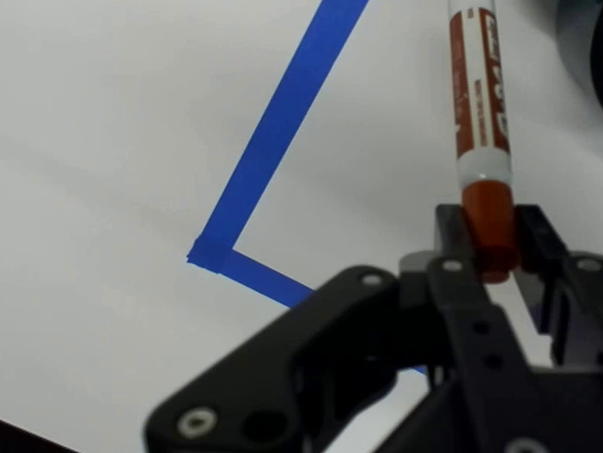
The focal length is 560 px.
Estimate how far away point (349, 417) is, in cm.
11.3
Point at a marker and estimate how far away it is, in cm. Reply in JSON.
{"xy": [480, 131], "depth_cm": 18.8}
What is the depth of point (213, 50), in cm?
34.1
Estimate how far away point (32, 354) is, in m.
0.451
